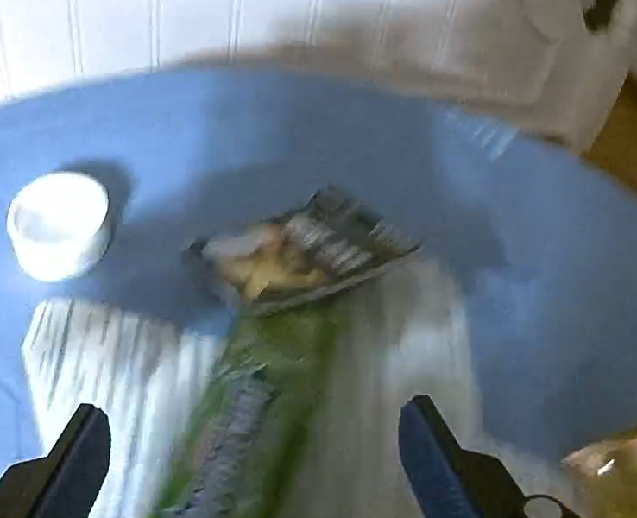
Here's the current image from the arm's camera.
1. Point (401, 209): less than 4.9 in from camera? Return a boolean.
false
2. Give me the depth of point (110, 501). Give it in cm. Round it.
12 cm
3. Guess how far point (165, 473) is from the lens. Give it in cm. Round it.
13 cm
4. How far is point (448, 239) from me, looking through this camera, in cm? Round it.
22 cm
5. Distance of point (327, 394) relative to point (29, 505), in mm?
101 mm
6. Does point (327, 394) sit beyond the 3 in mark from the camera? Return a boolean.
true
